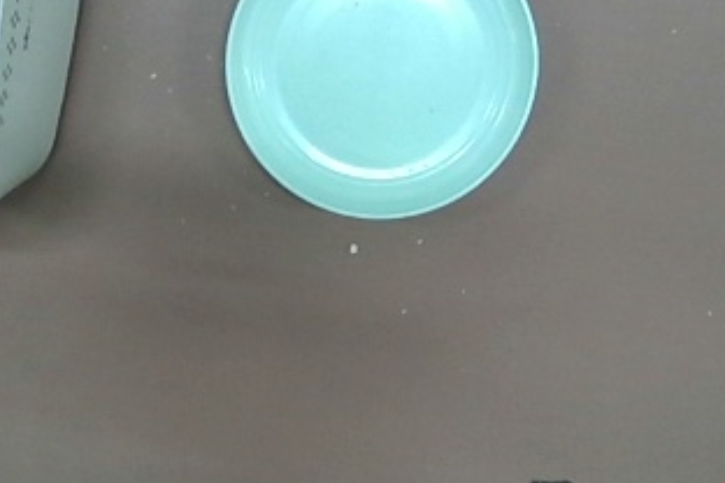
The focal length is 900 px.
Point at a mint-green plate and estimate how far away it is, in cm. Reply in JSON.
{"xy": [379, 70], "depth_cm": 59.1}
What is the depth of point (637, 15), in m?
0.597
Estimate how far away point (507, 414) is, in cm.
65.0
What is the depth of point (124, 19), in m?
0.585
